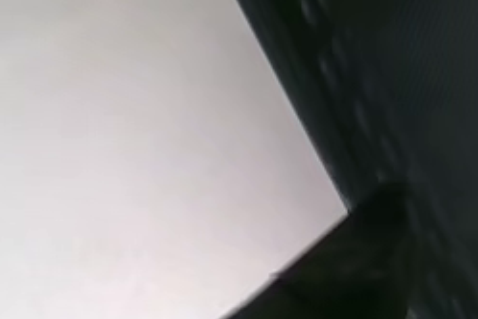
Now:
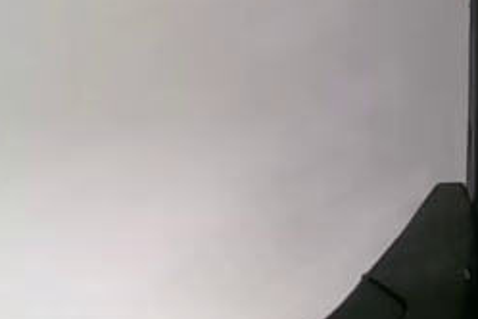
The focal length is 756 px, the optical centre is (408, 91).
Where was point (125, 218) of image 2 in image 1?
[163, 131]
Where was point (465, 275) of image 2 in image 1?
on the gripper
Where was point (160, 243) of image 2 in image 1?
[192, 153]
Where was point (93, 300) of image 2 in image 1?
[131, 203]
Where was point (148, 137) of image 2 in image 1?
[186, 62]
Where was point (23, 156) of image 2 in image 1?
[77, 77]
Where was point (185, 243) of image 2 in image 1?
[213, 154]
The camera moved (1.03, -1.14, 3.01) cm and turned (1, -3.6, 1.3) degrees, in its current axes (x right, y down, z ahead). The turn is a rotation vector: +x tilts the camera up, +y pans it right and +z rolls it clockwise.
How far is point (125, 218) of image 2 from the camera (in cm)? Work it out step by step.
Match in image 1: (163, 131)
Lens distortion: small
Corrected for the turn = (163, 131) rotated by (-1, 3.6, -1.3) degrees = (215, 148)
Shift in x = 215 - 125 = 90 px
Pixels from centre = 215 - 408 = -193 px
Depth = (focal length × move right - pixels from centre × move ahead) / shift = (756 × 1.03 - (-193) × 3.01) / 90 = (778.68 - (-580.93)) / 90 = 1359.61 / 90 = 15.1 cm
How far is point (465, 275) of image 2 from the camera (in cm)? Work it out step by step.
Match in image 1: it moves with the camera, so can't triangulate
Depth by eye ≈ 7.4 cm
